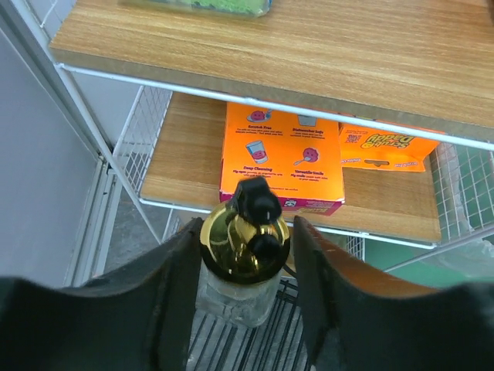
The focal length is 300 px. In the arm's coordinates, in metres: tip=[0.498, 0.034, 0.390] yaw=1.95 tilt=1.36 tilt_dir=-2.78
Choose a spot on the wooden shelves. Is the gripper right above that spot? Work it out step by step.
Wooden shelves: pixel (309, 46)
Going straight down, the gripper lands at: (246, 225)
Offset right in the picture ≈ 0.028 m
Offset up in the picture ≈ 0.077 m
Picture right, in the arm's axes = (cos(yaw), sin(yaw)) = (cos(1.95), sin(1.95)) = (-0.370, 0.929)
Picture up, in the arm's axes = (-sin(yaw), cos(yaw)) = (-0.929, -0.370)
Move = offset right * picture right + offset up * picture up = 0.028 * (-0.370, 0.929) + 0.077 * (-0.929, -0.370) = (-0.082, -0.002) m
Target = tip + move = (0.498, 0.034) + (-0.082, -0.002) = (0.416, 0.032) m
Length of the move = sqrt((-0.082)^2 + (-0.002)^2) = 0.082 m
Lined up (within 0.02 m)? 0.082 >= 0.02, so no
